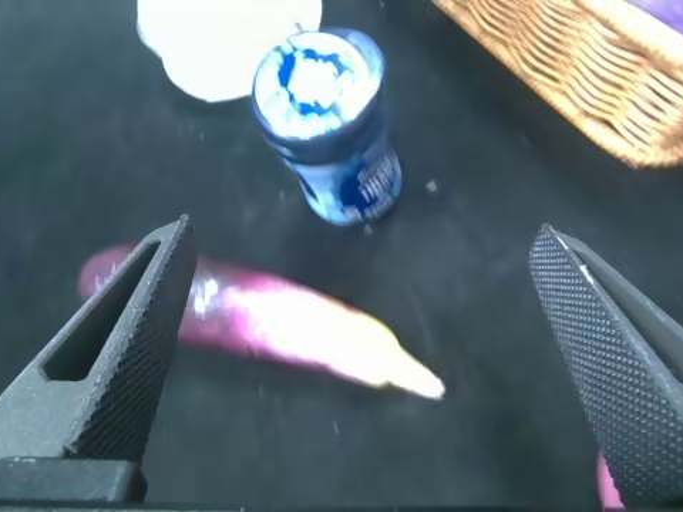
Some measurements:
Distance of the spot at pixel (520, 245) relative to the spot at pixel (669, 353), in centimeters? About 12.1 cm apart.
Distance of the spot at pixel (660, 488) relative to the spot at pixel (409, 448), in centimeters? About 12.2 cm apart.
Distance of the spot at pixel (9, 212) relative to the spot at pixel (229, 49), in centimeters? About 16.4 cm apart.
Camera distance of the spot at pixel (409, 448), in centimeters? The camera is 18.8 cm from the spot at pixel (409, 448).
